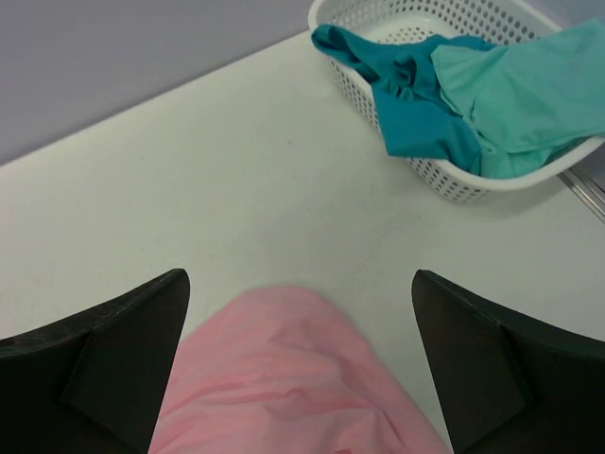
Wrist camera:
gripper to the turquoise t-shirt located at x=520, y=95: go left or go right? Reply in plain English.
Right for the turquoise t-shirt located at x=520, y=95.
Could you estimate how far the dark teal t-shirt located at x=416, y=105 is from the camera? Reply in plain English.
It's about 15.0 in away.
how far is the hand from the pink cloth located at x=294, y=379 at the finger tips
Reply in plain English.
About 10.4 in.
Which way should I jog the tool to line it up with the dark teal t-shirt located at x=416, y=105, left or right? Reply in plain English.
The answer is right.
Would moving the gripper 10 in in its pointing direction leave it still before the white lattice basket located at x=454, y=181?
No
Along the gripper's pointing direction, would the turquoise t-shirt located at x=520, y=95 lie beyond a 18 in advance?
No
Sideways, where's the white lattice basket located at x=454, y=181 compared to the fingertips? Reply in plain English.
6.4 in right, approximately.
